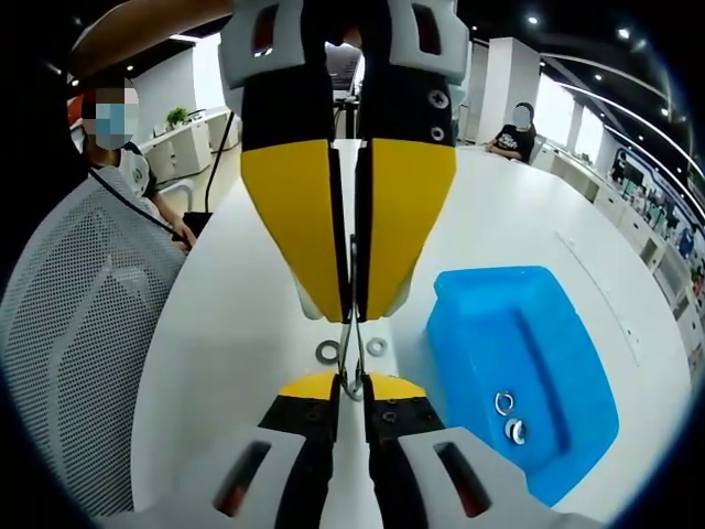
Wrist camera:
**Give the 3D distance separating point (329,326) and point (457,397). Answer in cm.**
Approximately 11 centimetres

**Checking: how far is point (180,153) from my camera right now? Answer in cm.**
Approximately 223 centimetres

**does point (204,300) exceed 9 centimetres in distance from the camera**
Yes

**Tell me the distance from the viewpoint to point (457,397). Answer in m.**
Approximately 0.12 metres

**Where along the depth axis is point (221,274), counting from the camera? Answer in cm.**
Approximately 21 centimetres

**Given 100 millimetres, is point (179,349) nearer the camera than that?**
No

